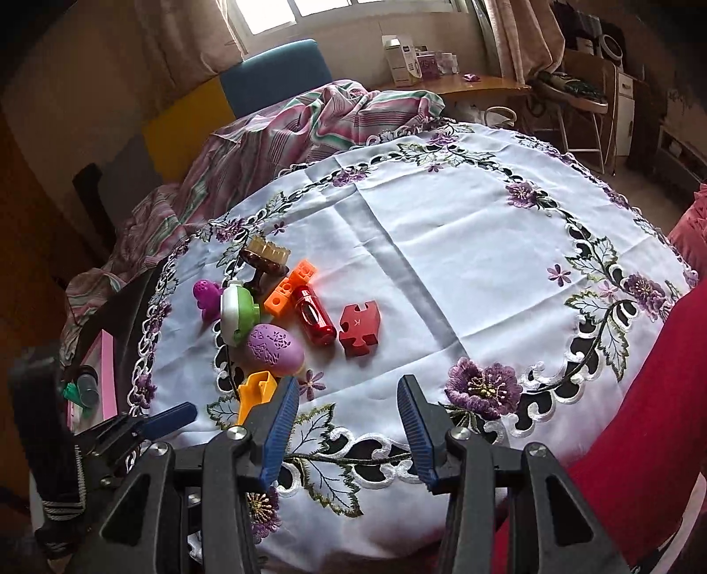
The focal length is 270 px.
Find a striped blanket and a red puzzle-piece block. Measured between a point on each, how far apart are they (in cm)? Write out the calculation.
Striped blanket: pixel (327, 120), depth: about 49.1 cm
Red puzzle-piece block: pixel (359, 326), depth: about 23.4 cm
Difference in the image plane: about 43.0 cm
Depth difference = 49.1 - 23.4 = 25.7 cm
Straight-line distance = sqrt(difference in the image plane^2 + depth difference^2) = sqrt(43.0^2 + 25.7^2) = 50.1 cm
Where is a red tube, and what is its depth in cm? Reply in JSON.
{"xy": [320, 330], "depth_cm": 23.7}
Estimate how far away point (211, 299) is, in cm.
32.3
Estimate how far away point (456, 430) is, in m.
0.078
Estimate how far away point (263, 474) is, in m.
0.064
